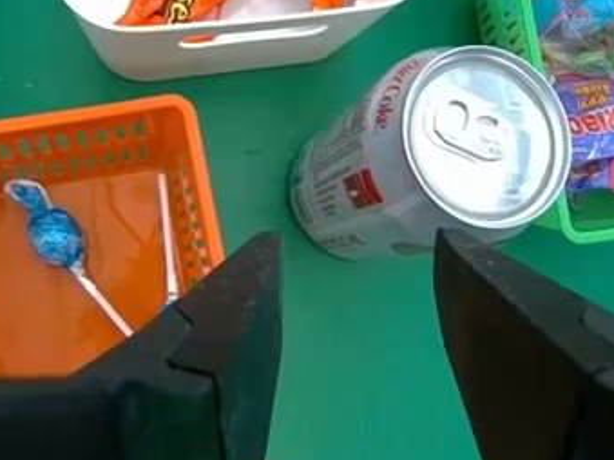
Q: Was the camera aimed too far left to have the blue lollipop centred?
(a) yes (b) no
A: b
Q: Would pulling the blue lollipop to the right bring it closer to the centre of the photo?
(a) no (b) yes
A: b
